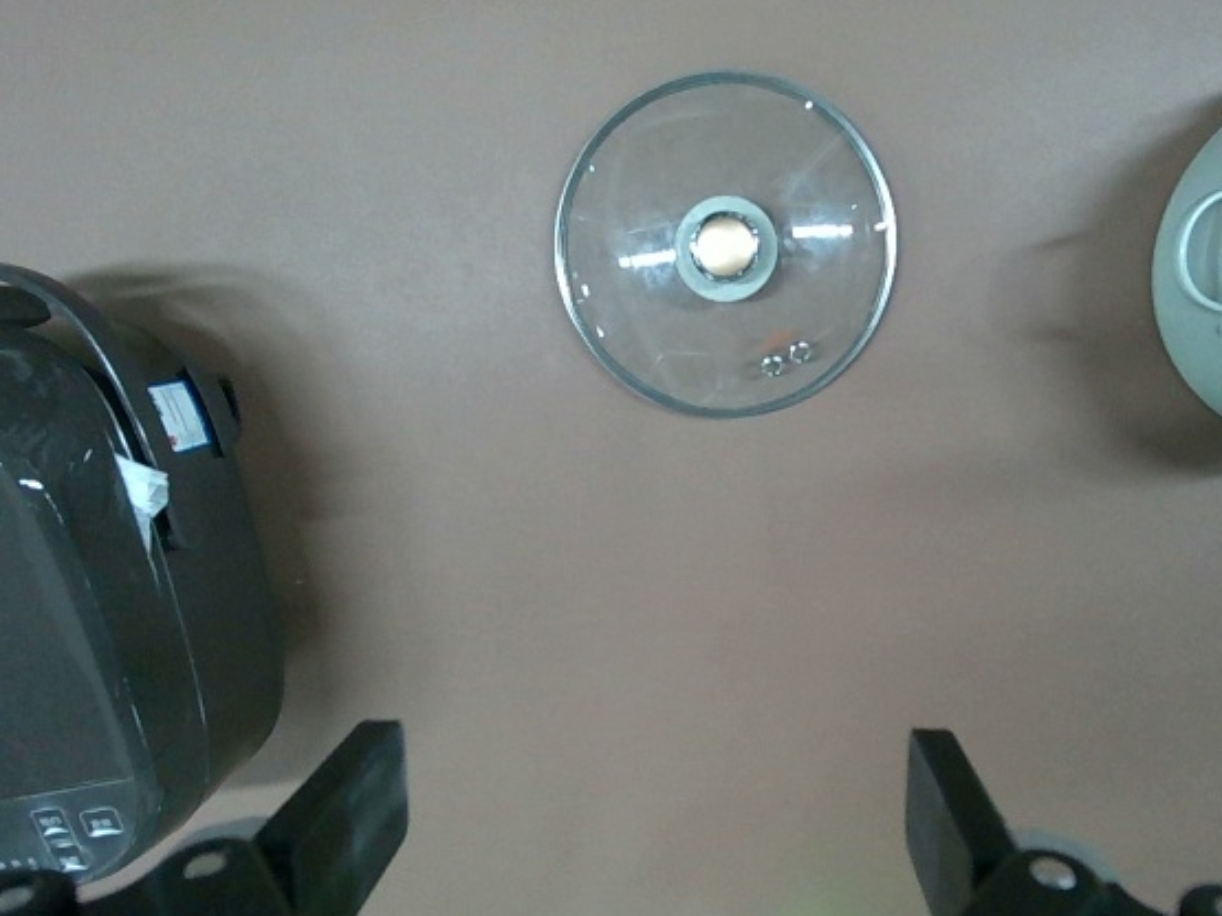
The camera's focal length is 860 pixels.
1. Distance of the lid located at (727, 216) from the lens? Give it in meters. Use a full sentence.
The z-distance from the camera to the lid located at (727, 216) is 0.576 meters.
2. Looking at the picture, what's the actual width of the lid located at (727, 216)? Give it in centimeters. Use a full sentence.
The lid located at (727, 216) measures 23.9 centimeters across.
